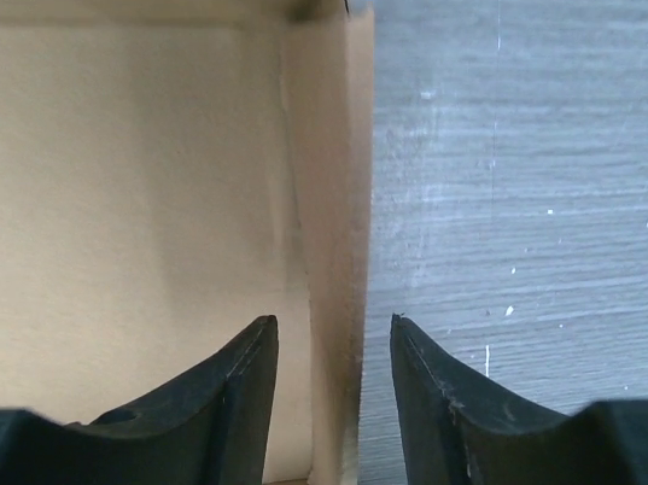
Report fingertip-to-box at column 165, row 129 range. [metres]
=> 0.077
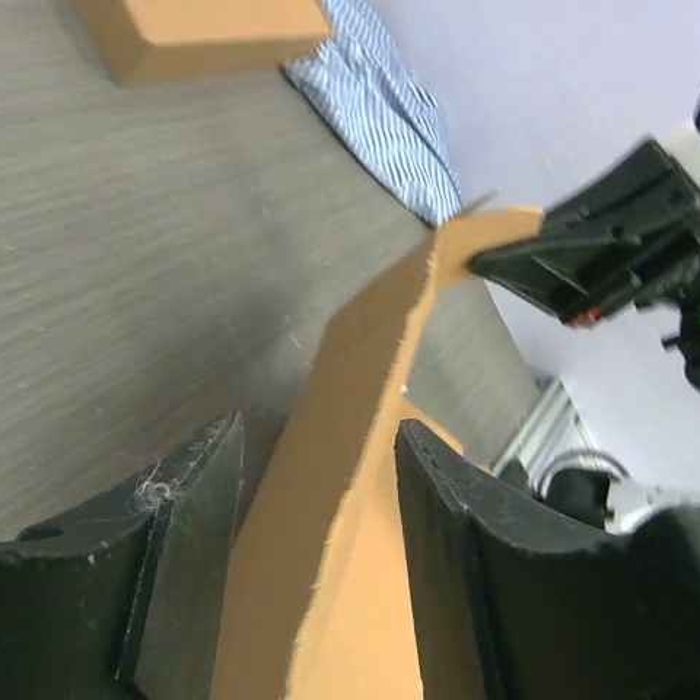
Report fingertip-to-box at column 150, row 40 range. [metres]
=> 0.438
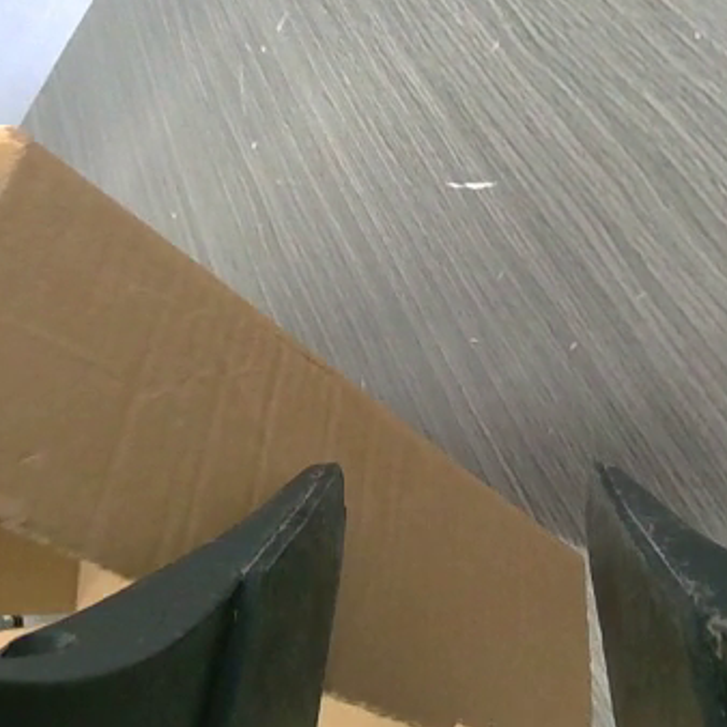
Report fingertip-to-box at column 11, row 353 range. [metres]
=> 0.073
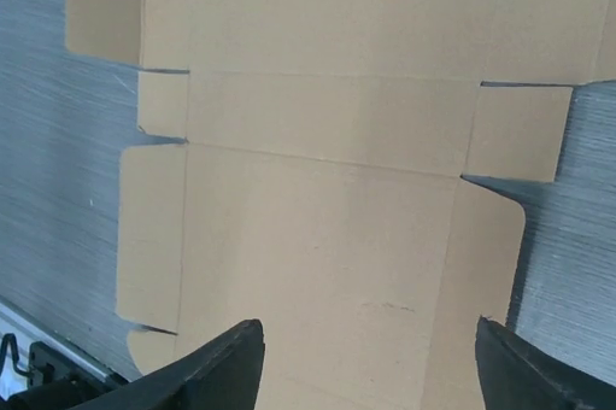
Report fingertip-to-box at column 334, row 107 range. [metres]
=> 0.240
